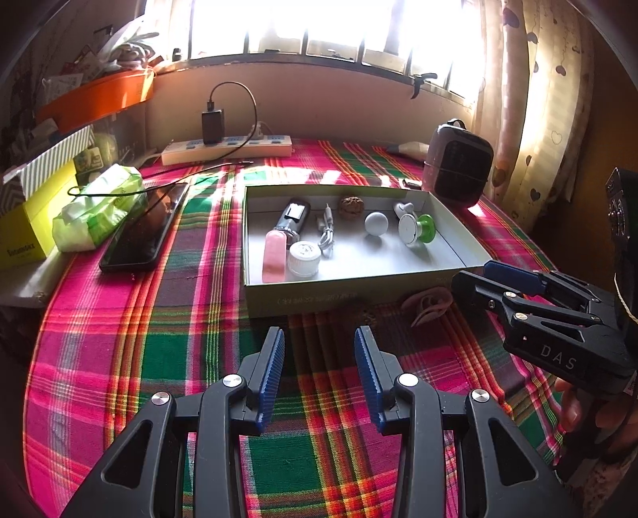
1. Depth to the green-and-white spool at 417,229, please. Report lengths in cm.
24.0
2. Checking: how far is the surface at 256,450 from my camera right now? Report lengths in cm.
11.1
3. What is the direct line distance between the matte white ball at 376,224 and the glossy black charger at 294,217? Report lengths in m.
0.087
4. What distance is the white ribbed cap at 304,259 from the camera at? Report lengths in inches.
7.7
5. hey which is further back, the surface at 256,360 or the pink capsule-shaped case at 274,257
pink capsule-shaped case at 274,257
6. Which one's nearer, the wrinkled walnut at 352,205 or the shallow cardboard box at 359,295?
shallow cardboard box
